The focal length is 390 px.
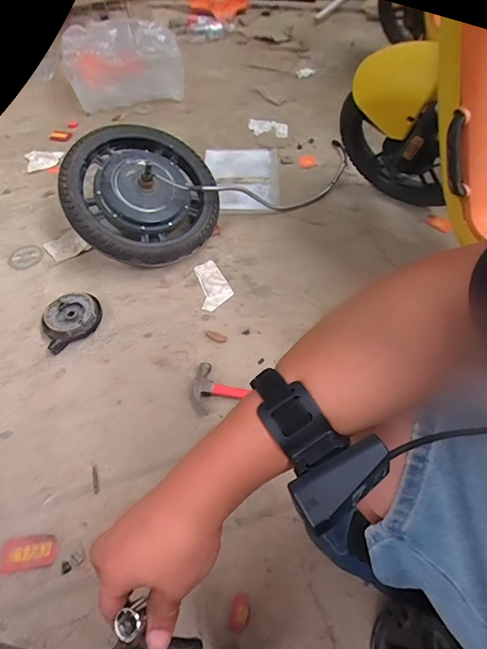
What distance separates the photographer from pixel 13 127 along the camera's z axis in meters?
1.442

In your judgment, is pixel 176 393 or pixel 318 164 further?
pixel 318 164

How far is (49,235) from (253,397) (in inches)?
41.34

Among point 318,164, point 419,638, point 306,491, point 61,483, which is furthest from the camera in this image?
point 318,164

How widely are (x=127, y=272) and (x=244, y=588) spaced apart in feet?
2.475

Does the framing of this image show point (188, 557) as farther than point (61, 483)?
No

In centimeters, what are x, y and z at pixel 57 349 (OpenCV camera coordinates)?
(-41.6, 5.7, 86.8)

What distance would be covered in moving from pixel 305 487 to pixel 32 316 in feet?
2.930

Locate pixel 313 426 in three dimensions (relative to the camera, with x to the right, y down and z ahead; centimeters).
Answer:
(4.6, 6.7, 25.6)

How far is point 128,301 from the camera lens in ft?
3.157

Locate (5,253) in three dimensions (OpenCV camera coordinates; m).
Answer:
(-0.658, -0.197, 1.069)

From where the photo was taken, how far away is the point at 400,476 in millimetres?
311

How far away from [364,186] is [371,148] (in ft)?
0.703

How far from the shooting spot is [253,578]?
2.058ft

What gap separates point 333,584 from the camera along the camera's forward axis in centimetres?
61.3

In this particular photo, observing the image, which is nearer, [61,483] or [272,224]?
[61,483]

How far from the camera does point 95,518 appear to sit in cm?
66.9

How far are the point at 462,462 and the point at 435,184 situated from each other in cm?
122.8

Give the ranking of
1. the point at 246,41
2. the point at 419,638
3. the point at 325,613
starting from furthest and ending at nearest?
the point at 246,41 → the point at 325,613 → the point at 419,638

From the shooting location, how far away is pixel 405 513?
1.045 ft

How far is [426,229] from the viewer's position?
1218mm

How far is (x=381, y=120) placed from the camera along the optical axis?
47.60 inches

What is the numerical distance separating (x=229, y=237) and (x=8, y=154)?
2.964ft
